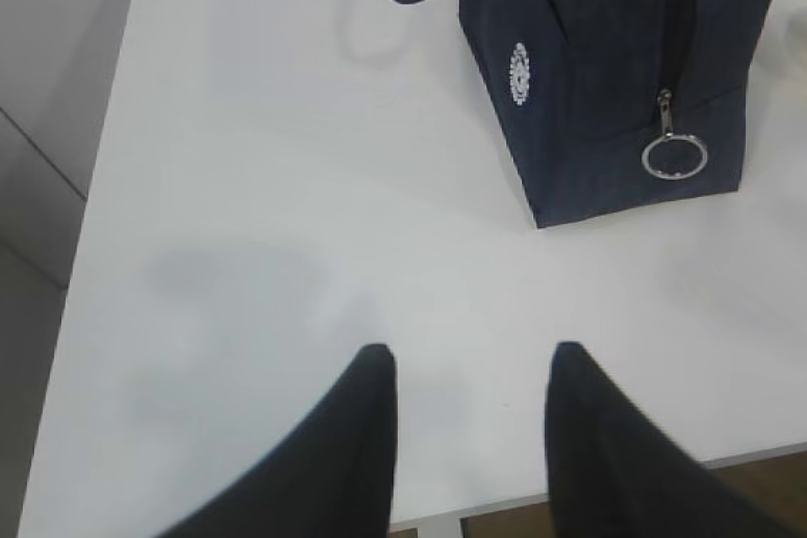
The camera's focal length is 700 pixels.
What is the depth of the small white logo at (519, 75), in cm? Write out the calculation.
Real size ≈ 3.7 cm
Opposite edges: (519, 43), (519, 104)
Apparent size = 104 − 43 = 61 px
Distance from the camera = focal length × real size ÷ apparent size = 700 × 3.7 ÷ 61 = 42.5 cm
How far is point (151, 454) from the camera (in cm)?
39.1
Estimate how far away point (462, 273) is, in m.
0.42
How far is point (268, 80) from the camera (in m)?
0.56
